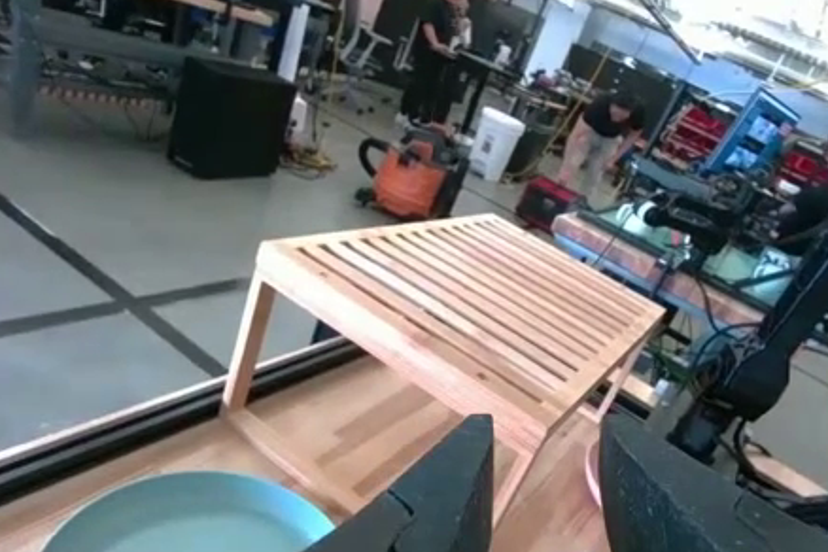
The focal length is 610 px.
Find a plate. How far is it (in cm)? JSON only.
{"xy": [180, 517], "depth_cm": 42.0}
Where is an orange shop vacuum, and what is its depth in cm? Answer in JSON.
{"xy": [411, 191], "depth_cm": 359.4}
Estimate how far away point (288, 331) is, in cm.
209.4
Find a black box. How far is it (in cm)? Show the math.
Location: (235, 97)
Endpoints: (221, 176), (241, 64)
Size in the image = √((241 − 221)² + (176 − 64)²) = 114 px
Actual size ≈ 58.8 cm
Distance = focal length × actual size / size in the image = 610 × 58.8 / 114 = 314.6 cm
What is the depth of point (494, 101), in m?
5.11
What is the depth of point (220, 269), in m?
2.53
